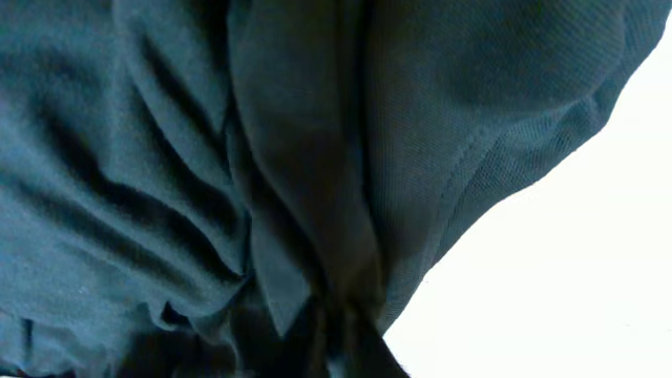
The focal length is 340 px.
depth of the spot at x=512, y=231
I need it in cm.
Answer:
Depth: 12 centimeters.
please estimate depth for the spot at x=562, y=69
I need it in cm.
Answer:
It's 7 centimeters away.
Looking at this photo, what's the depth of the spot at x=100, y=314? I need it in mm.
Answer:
Estimated at 129 millimeters.
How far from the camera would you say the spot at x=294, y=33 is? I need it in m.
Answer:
Somewhere near 0.08 meters.
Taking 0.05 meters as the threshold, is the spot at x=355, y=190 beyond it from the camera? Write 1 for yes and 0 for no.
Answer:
1
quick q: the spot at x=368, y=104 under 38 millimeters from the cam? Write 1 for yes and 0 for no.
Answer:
0
